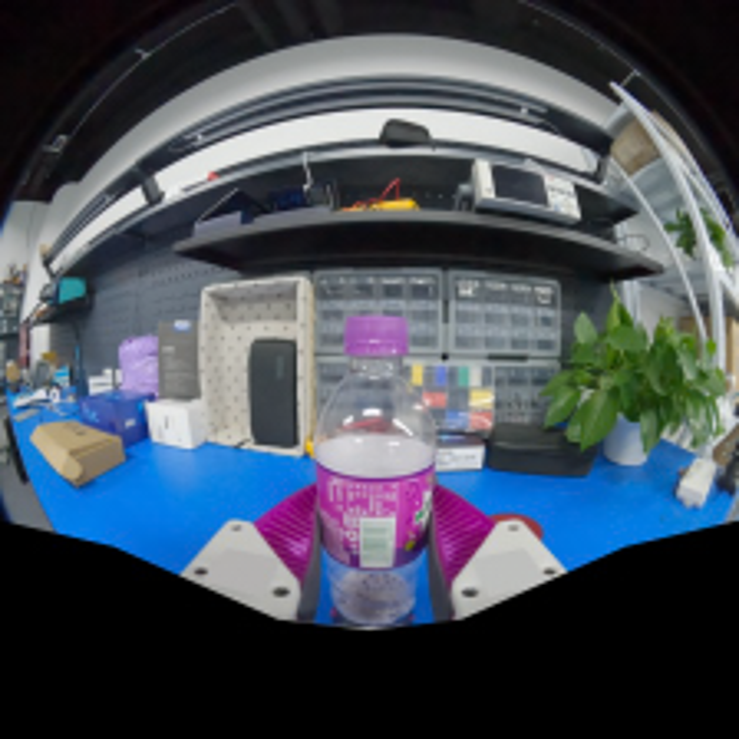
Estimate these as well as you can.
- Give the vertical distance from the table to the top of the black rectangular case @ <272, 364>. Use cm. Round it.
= 21
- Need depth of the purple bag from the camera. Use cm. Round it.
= 60
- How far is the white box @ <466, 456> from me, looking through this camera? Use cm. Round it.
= 47
